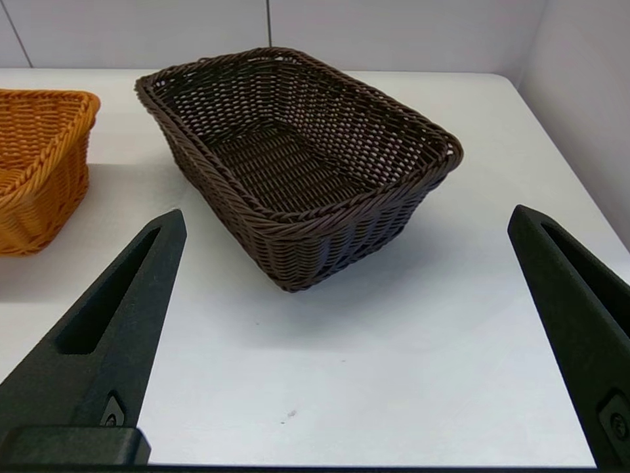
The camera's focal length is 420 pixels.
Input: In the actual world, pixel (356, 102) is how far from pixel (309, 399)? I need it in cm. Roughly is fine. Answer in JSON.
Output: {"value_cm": 28}
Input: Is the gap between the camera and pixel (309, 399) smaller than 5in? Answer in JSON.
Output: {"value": false}
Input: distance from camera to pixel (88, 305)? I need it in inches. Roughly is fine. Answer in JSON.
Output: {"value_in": 3}
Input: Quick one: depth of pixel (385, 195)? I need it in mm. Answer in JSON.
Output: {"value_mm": 286}
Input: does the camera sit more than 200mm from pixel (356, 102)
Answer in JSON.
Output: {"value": true}
